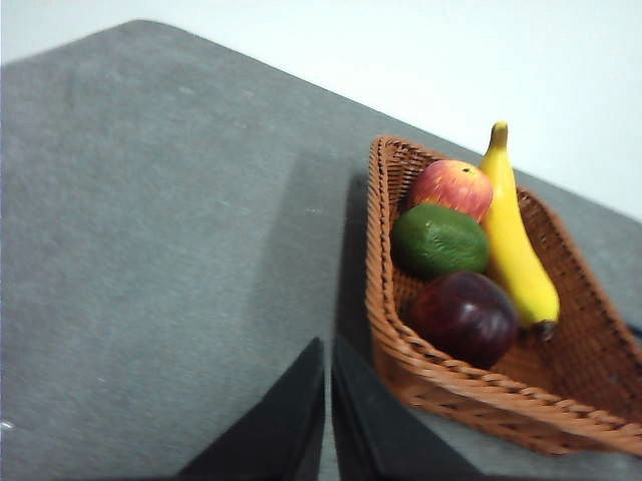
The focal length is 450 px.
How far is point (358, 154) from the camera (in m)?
0.544
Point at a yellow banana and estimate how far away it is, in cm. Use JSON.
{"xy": [515, 246], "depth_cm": 37.8}
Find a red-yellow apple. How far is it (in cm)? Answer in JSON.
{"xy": [451, 186], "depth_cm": 38.0}
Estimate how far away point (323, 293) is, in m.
0.318
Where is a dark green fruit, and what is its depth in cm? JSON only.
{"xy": [439, 238], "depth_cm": 33.1}
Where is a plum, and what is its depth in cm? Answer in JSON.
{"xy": [463, 317], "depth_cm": 26.4}
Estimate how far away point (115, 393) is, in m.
0.208
